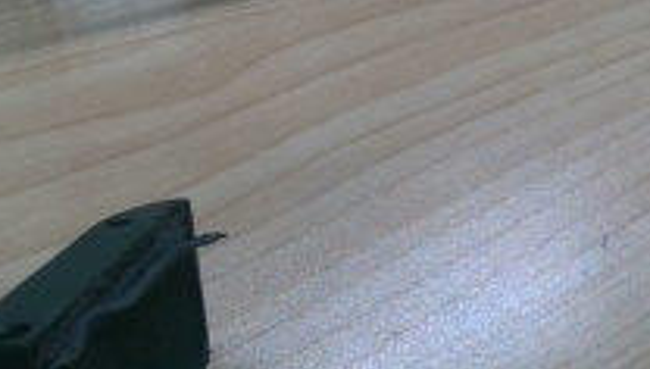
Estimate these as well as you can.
Camera distance of point (x=151, y=192)? Say it as you would aloud.
Fourteen centimetres.
distance from camera to point (x=323, y=267)? Say it as you would aloud.
Thirteen centimetres.
Judging from the image, how far is point (x=423, y=361) from point (x=626, y=345)? Say it as you would aloud.
Four centimetres.
how far past point (x=626, y=345) is point (x=498, y=20), depth-wise
Say it as you would aloud.
Five centimetres.
Distance of point (x=598, y=351) from camera < 30 centimetres? Write 1 for yes and 0 for no.
1
What's the depth to point (x=423, y=361)? Say it as you would aloud.
Twelve centimetres.
Depth to point (x=439, y=339), please. Say it as you would aloud.
Twelve centimetres.
